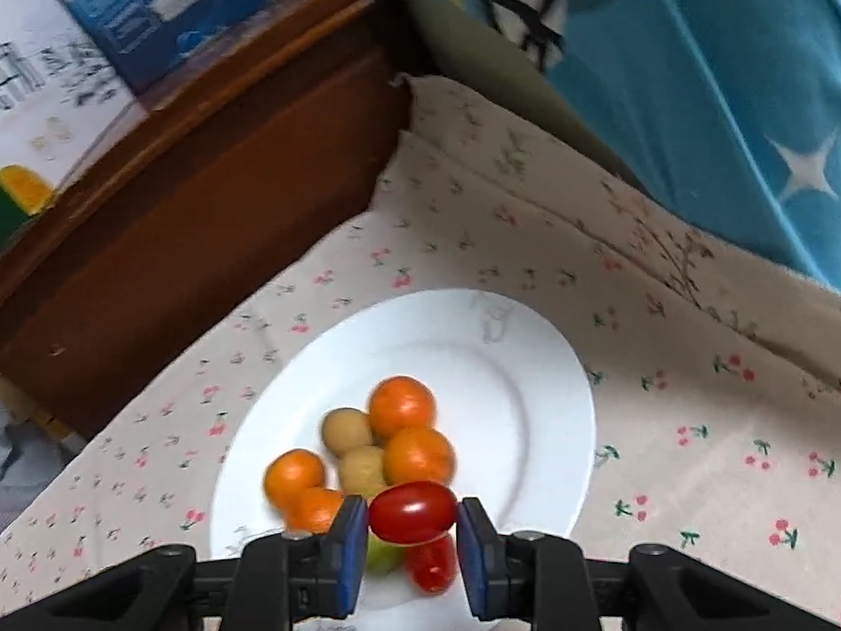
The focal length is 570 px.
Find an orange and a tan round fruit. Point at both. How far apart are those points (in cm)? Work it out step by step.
Orange: at (401, 402), depth ≈ 25.6 cm
Tan round fruit: at (346, 429), depth ≈ 26.6 cm
Difference in the image plane ≈ 2.9 cm
Depth difference = 26.6 - 25.6 = 1.0 cm
Total distance = √(difference in the image plane² + depth difference²) = √(2.9² + 1.0²) = 3.1 cm
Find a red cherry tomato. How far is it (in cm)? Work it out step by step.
Pixel: (417, 512)
Edge pixels: (412, 482), (412, 545)
Span in pixels = 545 - 482 = 63 px
True span ≈ 1.7 cm
Depth = focal length · true span / span in pixels = 570 · 1.7 / 63 = 15.4 cm
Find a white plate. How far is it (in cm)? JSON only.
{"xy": [507, 381], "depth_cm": 26.2}
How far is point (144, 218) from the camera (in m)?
0.385
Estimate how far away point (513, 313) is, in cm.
27.5
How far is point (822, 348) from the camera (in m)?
0.155
